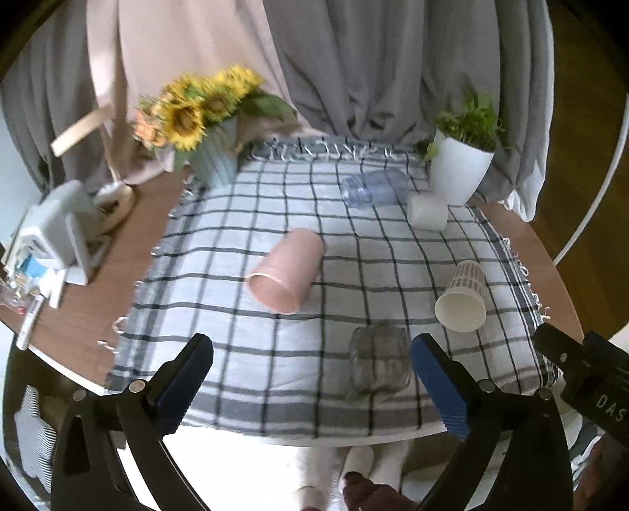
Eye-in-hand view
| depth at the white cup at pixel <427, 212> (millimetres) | 380 |
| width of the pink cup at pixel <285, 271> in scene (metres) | 0.069 |
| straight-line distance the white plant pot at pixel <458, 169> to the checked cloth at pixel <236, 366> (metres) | 0.531 |
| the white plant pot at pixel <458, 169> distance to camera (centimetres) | 40.5 |
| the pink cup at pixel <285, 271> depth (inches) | 11.0 |
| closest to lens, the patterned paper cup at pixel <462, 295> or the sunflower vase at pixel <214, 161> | patterned paper cup |
